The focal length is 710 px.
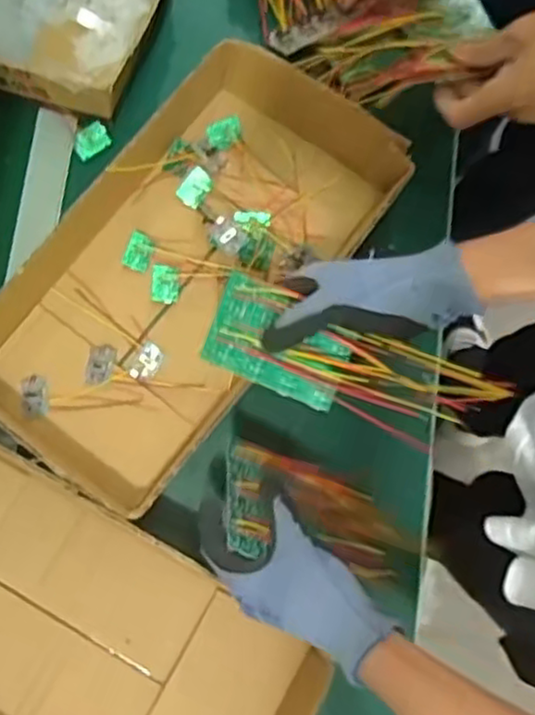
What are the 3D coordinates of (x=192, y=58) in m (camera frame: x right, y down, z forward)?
(-0.082, -0.317, 0.736)

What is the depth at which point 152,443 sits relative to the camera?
660 millimetres

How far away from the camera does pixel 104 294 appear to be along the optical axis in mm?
682

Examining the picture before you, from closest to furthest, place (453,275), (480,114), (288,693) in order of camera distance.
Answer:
1. (453,275)
2. (480,114)
3. (288,693)

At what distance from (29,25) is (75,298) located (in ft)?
0.977

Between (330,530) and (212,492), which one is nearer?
(330,530)

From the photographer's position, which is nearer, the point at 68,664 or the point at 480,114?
the point at 480,114

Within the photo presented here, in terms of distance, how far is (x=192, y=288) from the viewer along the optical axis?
0.681 m

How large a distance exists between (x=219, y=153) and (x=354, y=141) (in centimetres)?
13.3

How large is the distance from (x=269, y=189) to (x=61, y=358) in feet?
0.873

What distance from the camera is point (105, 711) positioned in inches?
26.32

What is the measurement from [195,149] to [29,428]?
0.319 m

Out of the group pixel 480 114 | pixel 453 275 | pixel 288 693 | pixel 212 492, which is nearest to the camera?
pixel 453 275

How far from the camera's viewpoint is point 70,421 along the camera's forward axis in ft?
2.157

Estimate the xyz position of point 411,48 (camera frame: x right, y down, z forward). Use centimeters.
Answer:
(12.2, -26.9, 62.4)

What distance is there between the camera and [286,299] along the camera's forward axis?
511 millimetres

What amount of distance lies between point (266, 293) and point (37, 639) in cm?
43.4

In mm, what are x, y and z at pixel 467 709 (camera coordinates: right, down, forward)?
(117, 209, 440)

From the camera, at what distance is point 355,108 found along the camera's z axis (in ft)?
2.163

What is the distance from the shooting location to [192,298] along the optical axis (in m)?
0.682

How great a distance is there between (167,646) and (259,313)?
0.336 m

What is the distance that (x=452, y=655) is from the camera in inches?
55.21

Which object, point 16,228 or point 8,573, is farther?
point 16,228
